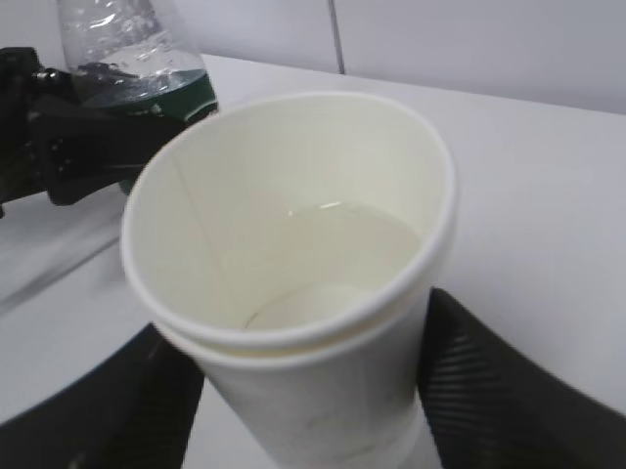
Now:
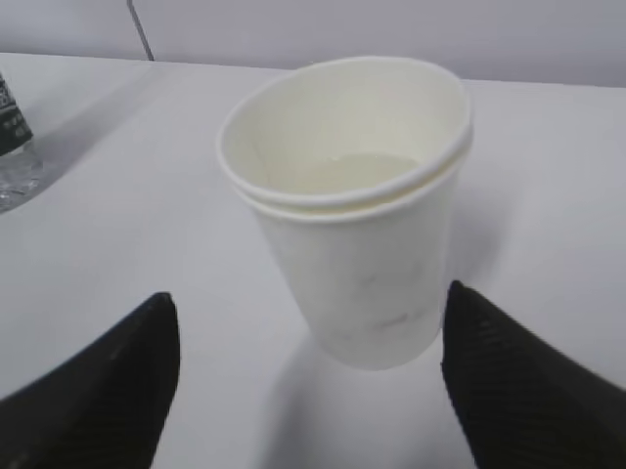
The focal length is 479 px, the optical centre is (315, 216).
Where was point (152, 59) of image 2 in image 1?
[342, 72]
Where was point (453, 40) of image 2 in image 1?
out of view
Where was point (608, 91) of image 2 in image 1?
out of view
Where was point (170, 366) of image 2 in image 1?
on the gripper
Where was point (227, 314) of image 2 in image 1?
hidden
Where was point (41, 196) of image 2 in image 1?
hidden
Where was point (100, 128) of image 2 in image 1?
hidden
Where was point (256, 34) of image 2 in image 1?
[469, 55]
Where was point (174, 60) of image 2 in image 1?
[364, 75]
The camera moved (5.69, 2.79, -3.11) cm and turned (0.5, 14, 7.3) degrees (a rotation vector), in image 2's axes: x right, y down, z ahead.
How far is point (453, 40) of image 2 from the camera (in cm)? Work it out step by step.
Match in image 1: out of view, so can't triangulate
Depth by eye ≈ 32.4 cm
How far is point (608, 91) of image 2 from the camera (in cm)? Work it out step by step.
Match in image 1: out of view, so can't triangulate
Depth by eye ≈ 27.8 cm
